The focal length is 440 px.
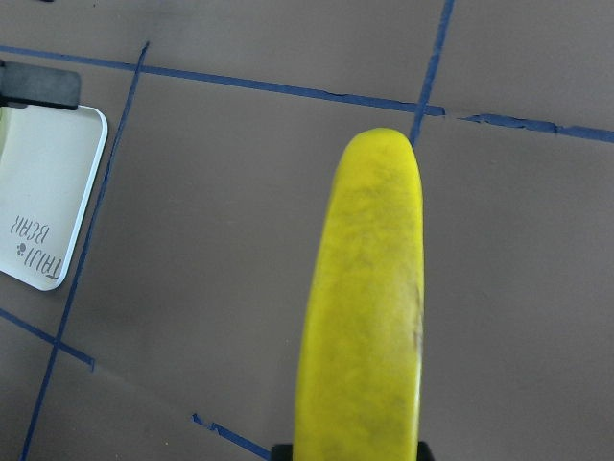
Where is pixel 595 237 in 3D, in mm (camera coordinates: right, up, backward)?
(251, -8, -386)

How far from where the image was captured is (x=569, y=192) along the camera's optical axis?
1.306 feet

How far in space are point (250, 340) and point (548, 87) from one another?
15.64 inches

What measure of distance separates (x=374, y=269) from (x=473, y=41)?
0.407 metres

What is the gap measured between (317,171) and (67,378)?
440 millimetres

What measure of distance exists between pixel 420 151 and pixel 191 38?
34.7 cm

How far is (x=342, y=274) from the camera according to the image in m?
0.127

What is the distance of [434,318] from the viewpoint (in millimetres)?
429

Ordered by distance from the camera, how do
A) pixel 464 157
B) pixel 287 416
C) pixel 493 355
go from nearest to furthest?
pixel 493 355 → pixel 464 157 → pixel 287 416

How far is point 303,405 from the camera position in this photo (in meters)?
0.121

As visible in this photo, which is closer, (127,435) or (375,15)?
(375,15)

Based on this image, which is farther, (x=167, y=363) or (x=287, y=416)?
(x=167, y=363)

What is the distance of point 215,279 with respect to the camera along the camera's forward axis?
52.8cm

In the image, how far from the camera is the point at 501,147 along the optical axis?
0.425 meters

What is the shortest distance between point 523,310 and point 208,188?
37.1 centimetres

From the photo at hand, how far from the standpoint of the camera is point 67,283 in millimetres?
619

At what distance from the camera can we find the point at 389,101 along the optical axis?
47.2 centimetres

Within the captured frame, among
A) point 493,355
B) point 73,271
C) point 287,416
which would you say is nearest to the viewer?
point 493,355

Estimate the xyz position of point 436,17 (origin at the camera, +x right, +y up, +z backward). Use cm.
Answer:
(13.4, 22.1, -46.4)

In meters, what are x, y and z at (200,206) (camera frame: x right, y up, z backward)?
(-0.133, 0.027, -0.550)

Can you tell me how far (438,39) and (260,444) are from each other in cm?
46.9

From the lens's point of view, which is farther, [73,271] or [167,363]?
[73,271]

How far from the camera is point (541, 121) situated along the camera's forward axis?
1.359 feet
